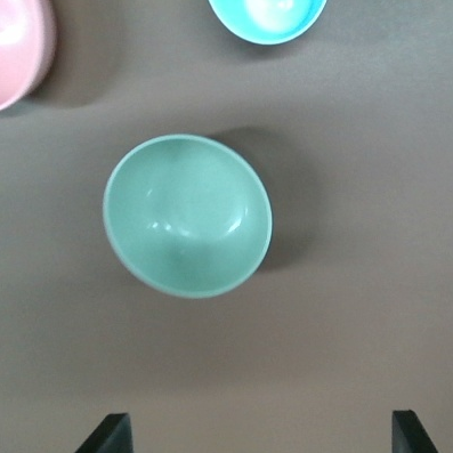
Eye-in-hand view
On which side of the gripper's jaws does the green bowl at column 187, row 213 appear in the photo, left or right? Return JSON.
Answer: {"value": "left"}
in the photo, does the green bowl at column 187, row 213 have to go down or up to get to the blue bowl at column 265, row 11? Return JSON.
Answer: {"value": "up"}
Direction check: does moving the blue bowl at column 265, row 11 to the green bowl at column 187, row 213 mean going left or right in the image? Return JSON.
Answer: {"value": "left"}
